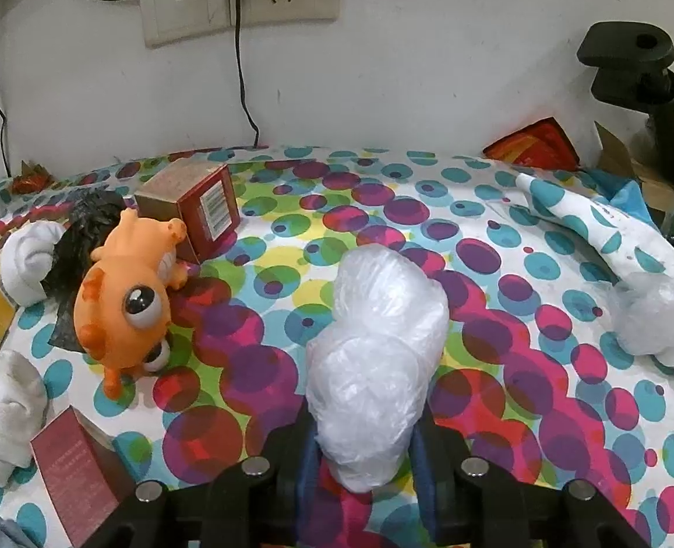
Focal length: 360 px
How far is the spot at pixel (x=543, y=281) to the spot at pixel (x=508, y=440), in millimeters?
101 millimeters

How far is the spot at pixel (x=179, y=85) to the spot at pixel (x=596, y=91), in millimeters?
354 millimeters

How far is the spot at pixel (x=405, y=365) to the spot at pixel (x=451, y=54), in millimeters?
256 millimeters

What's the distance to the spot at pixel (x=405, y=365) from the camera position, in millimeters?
100 millimeters

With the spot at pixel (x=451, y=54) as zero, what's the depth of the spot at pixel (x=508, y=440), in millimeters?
-121 millimeters

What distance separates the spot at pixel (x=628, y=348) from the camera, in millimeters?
134 millimeters

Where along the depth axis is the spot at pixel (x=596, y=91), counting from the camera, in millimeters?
204 millimeters

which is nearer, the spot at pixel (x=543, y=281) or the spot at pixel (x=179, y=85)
the spot at pixel (x=543, y=281)

